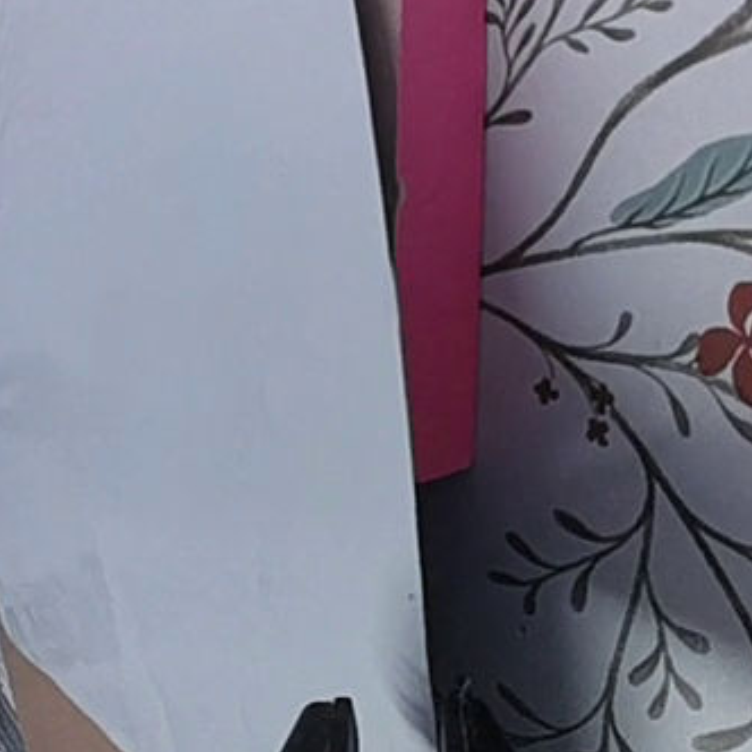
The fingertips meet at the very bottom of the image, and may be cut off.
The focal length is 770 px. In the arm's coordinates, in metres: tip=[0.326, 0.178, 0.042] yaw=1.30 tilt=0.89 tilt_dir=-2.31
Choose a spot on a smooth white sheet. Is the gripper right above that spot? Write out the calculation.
Smooth white sheet: at (164, 282)
Where the gripper would land: (556, 640)
Error right in the picture ≈ -0.107 m
Error up in the picture ≈ 0.060 m
Picture right, in the arm's axes = (cos(yaw), sin(yaw)) = (cos(1.30), sin(1.30)) = (0.267, 0.964)
Picture up, in the arm's axes = (-sin(yaw), cos(yaw)) = (-0.964, 0.267)
Move = error right * picture right + error up * picture up = -0.107 * (0.267, 0.964) + 0.060 * (-0.964, 0.267) = (-0.086, -0.087) m
New position = tip + move = (0.326, 0.178) + (-0.086, -0.087) = (0.240, 0.091) m
Distance to move = sqrt((-0.086)^2 + (-0.087)^2) = 0.122 m
Lined up (within 0.02 m)? 0.122 >= 0.02, so no
